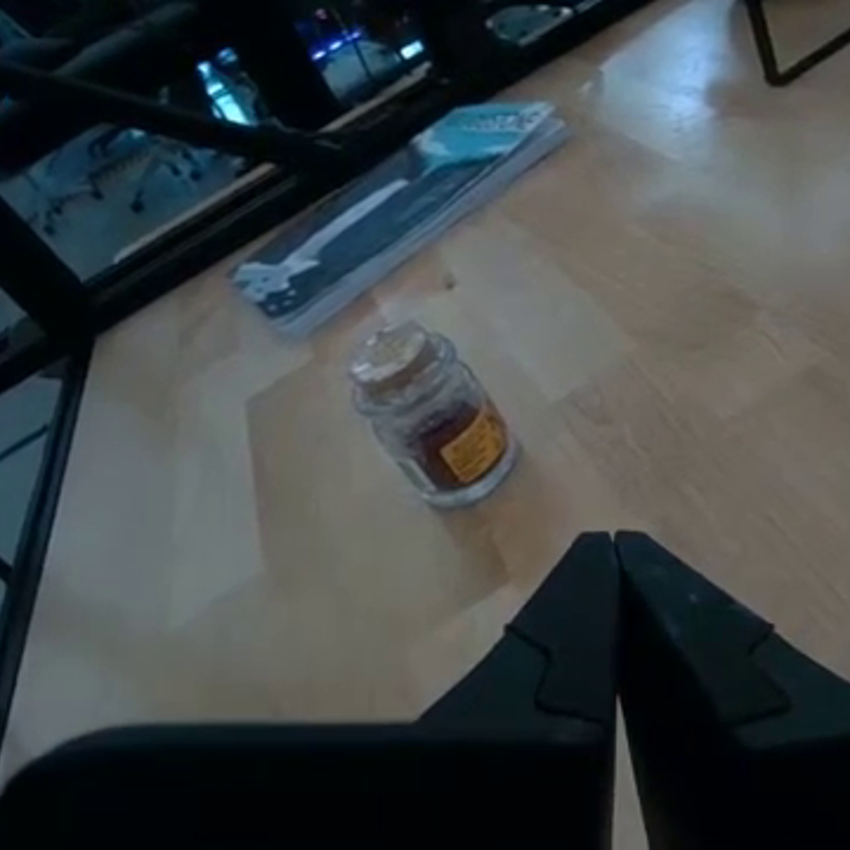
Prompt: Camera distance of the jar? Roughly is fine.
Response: The jar is at a depth of 253 mm.

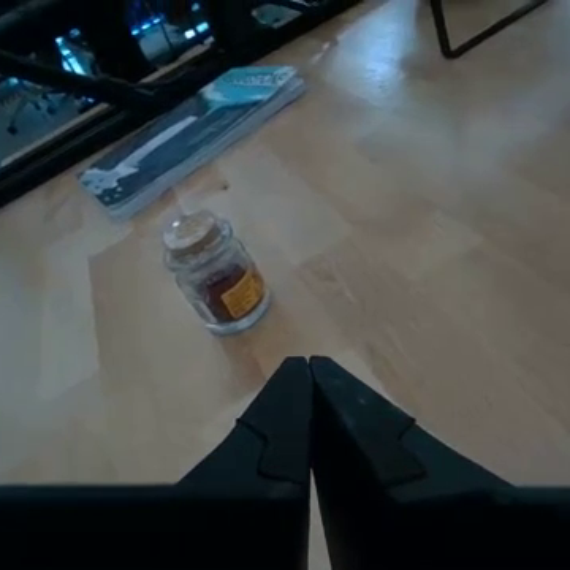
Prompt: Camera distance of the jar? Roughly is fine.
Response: The jar is at a depth of 260 mm.

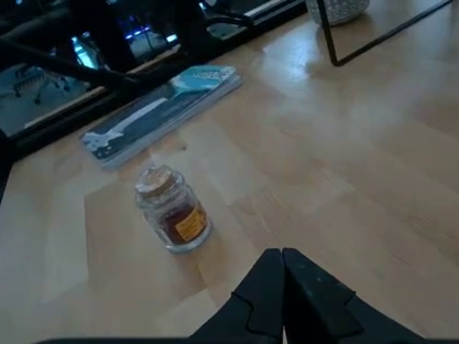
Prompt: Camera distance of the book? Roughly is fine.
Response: The book is at a depth of 480 mm.

